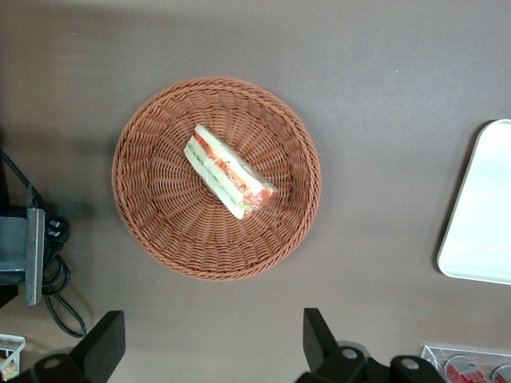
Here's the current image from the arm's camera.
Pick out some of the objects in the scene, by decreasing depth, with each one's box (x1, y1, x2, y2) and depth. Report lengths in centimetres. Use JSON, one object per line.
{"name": "clear plastic bin", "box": [421, 345, 511, 383], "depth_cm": 58.0}
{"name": "white tray", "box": [438, 120, 511, 284], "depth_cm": 51.8}
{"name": "brown wicker basket", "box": [113, 77, 321, 280], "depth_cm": 48.2}
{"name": "wrapped sandwich", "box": [184, 125, 277, 219], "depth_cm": 36.8}

